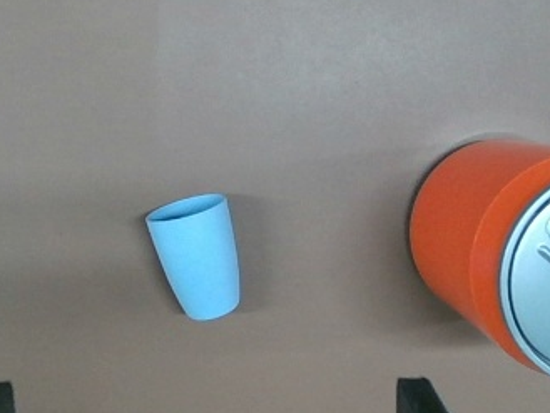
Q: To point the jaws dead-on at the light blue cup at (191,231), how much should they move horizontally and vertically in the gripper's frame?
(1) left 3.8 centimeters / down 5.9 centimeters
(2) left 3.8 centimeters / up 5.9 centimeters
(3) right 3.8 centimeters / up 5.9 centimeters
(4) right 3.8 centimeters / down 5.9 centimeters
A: (1) left 3.8 centimeters / down 5.9 centimeters
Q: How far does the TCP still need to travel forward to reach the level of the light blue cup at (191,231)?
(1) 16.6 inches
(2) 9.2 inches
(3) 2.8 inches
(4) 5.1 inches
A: (1) 16.6 inches
